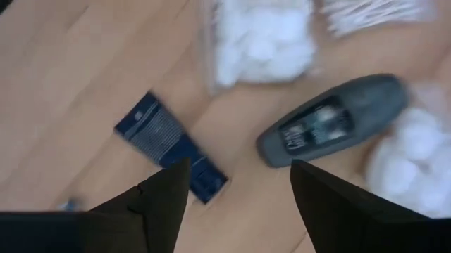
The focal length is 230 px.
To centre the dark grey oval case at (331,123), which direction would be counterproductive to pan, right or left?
left
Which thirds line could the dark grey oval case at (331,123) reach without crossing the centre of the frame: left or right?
right
